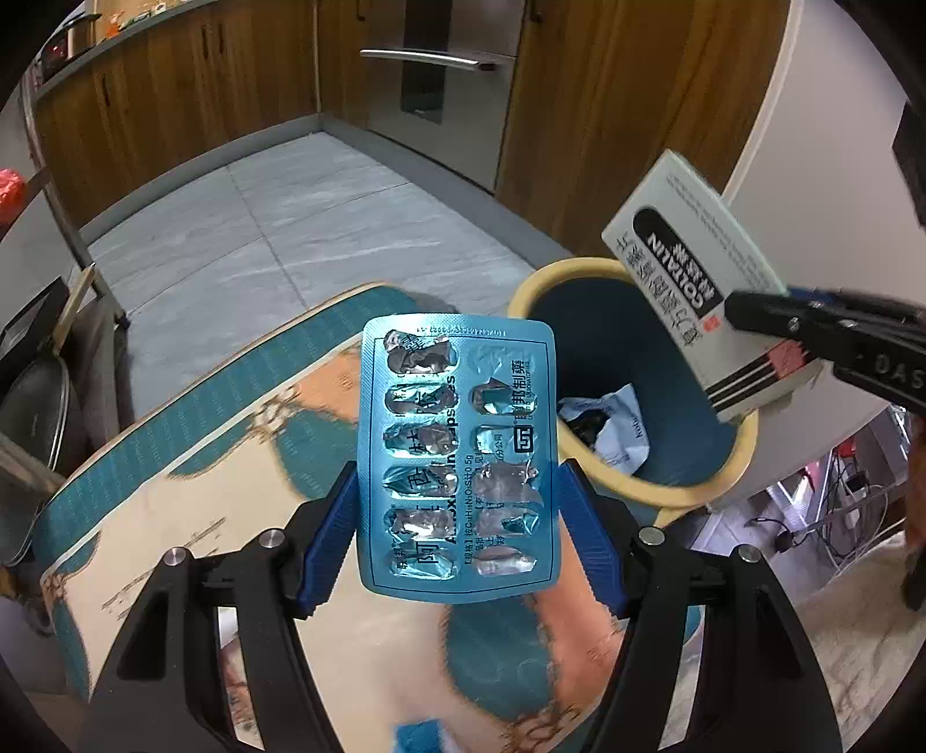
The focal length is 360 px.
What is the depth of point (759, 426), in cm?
33.4
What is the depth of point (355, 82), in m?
0.81
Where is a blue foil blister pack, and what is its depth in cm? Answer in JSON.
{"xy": [458, 393], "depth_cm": 11.3}
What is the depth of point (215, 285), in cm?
63.3
